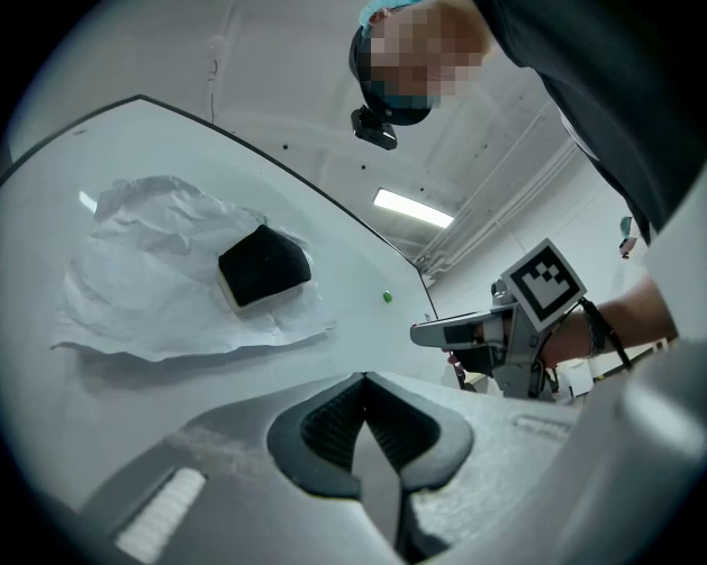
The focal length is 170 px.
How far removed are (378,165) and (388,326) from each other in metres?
2.57

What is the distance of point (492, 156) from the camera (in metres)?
2.03

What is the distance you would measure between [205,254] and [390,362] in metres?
0.34

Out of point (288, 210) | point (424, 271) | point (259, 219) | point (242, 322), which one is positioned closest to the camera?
point (242, 322)

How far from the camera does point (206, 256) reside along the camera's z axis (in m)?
0.15

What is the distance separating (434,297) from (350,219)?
373.4 centimetres

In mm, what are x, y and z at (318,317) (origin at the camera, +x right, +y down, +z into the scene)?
(-49, 49, 231)

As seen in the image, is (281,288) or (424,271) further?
(424,271)

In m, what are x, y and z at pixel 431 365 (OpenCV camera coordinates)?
(0.228, 0.245, 0.440)

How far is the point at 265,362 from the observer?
15.7 cm

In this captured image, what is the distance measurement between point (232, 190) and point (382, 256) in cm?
45.7

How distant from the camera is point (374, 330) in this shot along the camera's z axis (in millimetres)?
327

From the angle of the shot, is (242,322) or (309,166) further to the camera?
(309,166)

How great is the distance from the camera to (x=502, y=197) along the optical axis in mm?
2172

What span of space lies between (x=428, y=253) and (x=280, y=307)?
11.148 feet

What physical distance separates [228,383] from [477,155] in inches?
143.86

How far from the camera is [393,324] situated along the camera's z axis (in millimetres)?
399

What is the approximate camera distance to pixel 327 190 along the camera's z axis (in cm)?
241.0

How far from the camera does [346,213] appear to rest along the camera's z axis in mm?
520

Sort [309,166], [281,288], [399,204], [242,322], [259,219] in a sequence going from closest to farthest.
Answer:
[242,322] < [281,288] < [259,219] < [399,204] < [309,166]

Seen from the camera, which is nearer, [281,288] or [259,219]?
[281,288]

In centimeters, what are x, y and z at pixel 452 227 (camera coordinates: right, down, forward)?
(179.2, -101.0, 273.2)

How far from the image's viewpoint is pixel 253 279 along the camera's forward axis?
15.6cm
